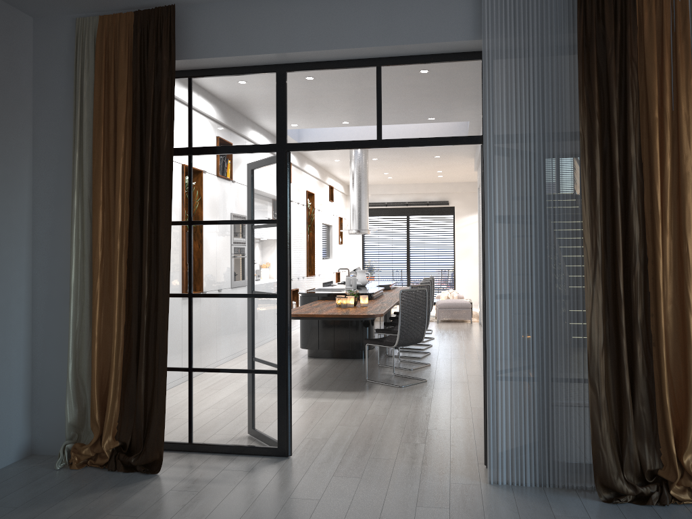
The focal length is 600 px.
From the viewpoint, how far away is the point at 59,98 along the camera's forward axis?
4.21m

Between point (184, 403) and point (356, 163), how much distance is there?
711cm

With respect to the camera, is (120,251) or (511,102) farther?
(120,251)

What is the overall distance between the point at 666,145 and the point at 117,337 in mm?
3573

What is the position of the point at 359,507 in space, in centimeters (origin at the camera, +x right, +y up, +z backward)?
(8, -144, -327)

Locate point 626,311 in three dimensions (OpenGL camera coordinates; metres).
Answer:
(1.61, -0.39, -3.43)

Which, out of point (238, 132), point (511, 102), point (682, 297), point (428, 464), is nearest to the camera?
point (682, 297)

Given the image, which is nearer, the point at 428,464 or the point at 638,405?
the point at 638,405

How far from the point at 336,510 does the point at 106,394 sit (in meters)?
1.78

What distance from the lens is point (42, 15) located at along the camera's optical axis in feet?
13.8

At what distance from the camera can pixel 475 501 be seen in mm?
3331

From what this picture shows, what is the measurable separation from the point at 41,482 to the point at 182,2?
319cm

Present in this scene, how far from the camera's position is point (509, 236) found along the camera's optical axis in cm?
363

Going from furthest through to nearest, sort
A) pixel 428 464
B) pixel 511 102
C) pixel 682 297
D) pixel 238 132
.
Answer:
pixel 238 132
pixel 428 464
pixel 511 102
pixel 682 297

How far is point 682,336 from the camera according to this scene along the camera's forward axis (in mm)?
3363

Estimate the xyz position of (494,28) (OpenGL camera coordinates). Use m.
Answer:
(0.90, 1.31, -3.65)

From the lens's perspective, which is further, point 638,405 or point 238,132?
point 238,132

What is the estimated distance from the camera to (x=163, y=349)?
380 centimetres

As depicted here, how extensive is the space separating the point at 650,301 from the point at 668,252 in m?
0.29

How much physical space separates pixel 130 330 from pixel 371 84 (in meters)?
2.30

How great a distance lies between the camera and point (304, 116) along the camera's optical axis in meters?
4.12

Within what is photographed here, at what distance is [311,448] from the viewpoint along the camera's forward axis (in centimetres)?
427

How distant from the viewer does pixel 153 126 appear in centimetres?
397
